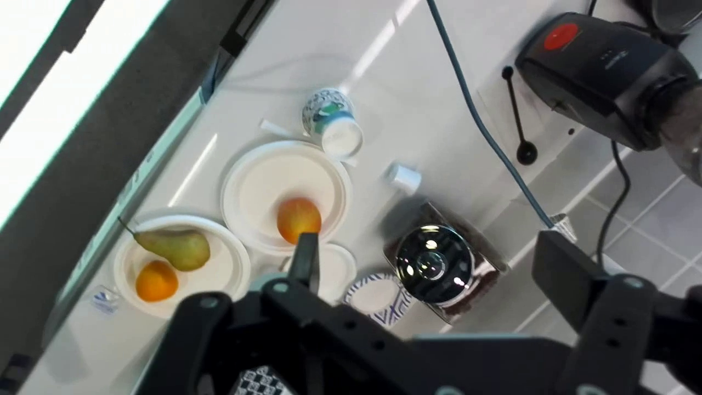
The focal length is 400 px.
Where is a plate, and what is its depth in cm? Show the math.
Pixel: (263, 184)
Edge pixels: (223, 219), (347, 173)
Apparent size = sqrt((347 - 223)^2 + (219 - 173)^2) = 132 px
Real size: about 22.7 cm
Distance from the camera = focal length * real size / apparent size = 400 * 22.7 / 132 = 68.8 cm
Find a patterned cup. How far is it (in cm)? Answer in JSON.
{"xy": [333, 122], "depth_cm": 54.6}
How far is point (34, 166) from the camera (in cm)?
138.5
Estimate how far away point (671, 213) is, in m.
0.64
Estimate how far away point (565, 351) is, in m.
0.09
